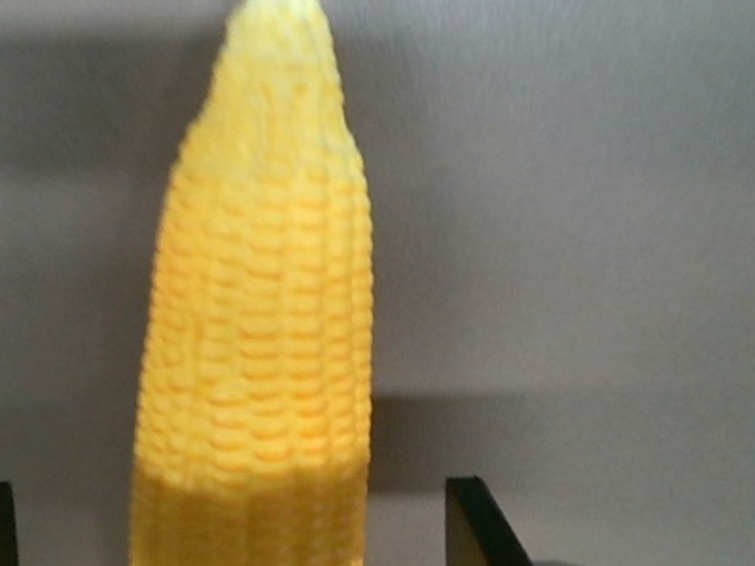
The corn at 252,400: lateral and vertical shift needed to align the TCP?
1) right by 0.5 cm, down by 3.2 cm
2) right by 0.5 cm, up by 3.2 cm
2

